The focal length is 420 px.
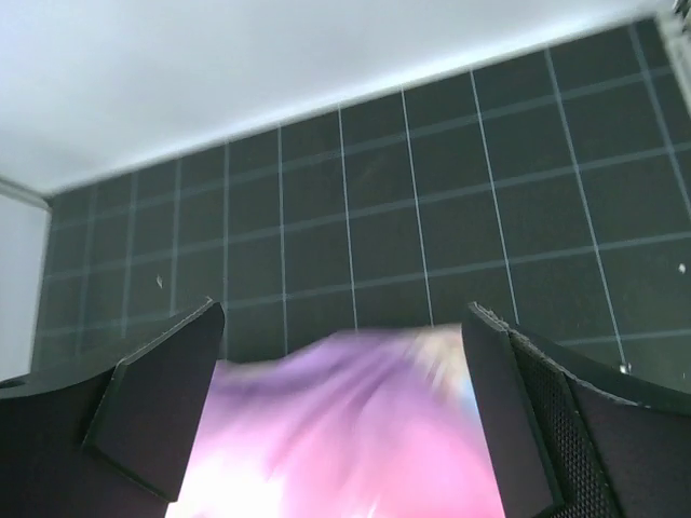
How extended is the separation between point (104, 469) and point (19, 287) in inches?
37.59

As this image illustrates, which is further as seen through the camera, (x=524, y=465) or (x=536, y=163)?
(x=536, y=163)

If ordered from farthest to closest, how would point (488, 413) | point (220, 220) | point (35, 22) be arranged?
point (220, 220) → point (35, 22) → point (488, 413)

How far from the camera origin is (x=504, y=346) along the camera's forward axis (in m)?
0.109

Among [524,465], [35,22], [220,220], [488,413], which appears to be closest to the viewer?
[524,465]

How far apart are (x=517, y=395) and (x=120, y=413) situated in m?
0.090

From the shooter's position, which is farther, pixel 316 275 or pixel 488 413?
pixel 316 275

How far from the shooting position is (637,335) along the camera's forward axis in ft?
1.564

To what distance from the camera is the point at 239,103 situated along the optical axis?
2.247 feet

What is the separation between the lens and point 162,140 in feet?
2.515

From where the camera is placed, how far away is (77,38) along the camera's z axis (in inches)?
21.37

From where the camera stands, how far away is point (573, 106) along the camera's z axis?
1.852 ft

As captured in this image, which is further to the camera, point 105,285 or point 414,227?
point 105,285

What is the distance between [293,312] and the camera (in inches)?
24.66

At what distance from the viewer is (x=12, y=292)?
2.678 feet

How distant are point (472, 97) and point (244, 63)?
33.4 centimetres

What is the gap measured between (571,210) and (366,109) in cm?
33.9

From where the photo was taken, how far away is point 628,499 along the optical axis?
0.066 meters

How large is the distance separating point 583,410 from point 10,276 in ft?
3.357

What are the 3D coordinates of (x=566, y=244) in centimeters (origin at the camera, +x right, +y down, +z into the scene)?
(27.4, -1.8, 52.5)

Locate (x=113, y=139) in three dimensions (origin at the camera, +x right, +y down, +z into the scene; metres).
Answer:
(-0.419, -0.214, 0.754)

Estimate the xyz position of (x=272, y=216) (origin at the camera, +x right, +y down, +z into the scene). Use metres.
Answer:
(-0.120, -0.068, 0.680)

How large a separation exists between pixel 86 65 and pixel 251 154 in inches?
10.25
